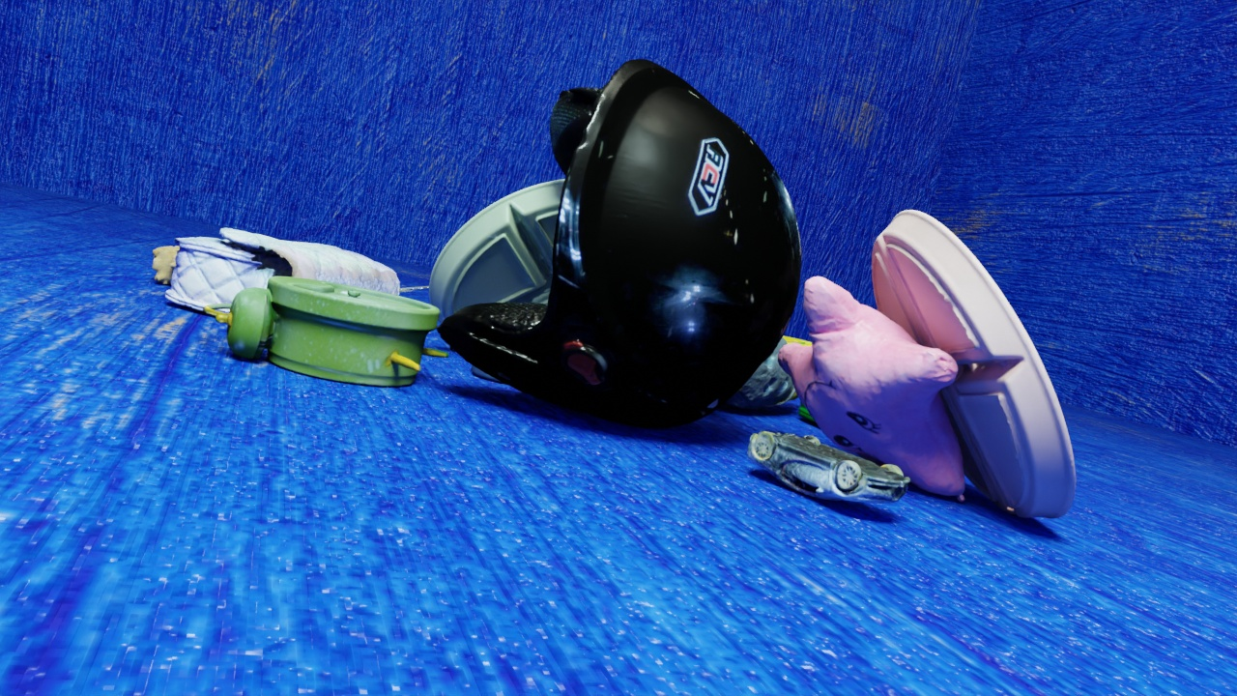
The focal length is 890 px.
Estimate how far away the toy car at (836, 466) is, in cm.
53.5
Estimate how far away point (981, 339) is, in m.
0.598
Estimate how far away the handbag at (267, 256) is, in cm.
82.0
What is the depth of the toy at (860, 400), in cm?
63.0
